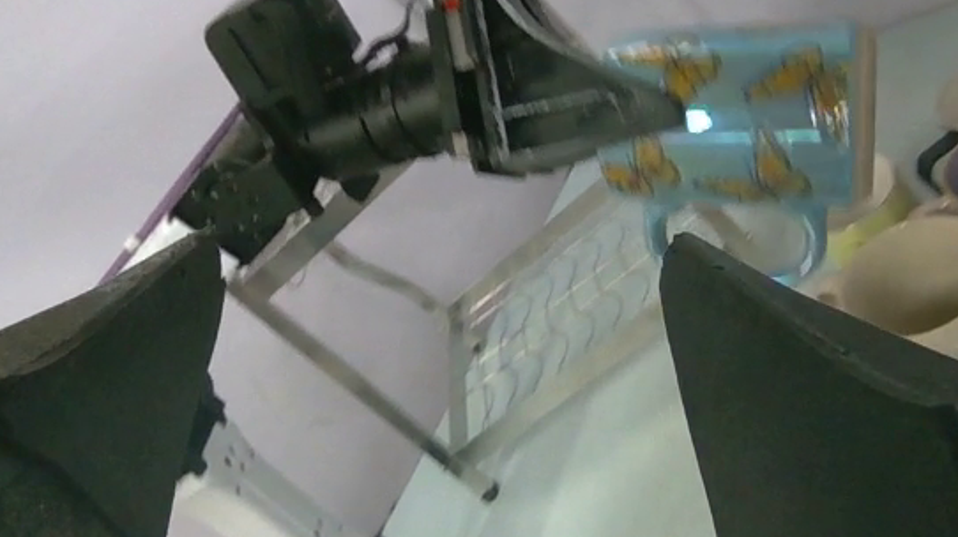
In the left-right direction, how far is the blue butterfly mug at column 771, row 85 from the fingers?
13.8 centimeters right
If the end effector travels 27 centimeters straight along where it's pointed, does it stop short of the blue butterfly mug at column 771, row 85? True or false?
False
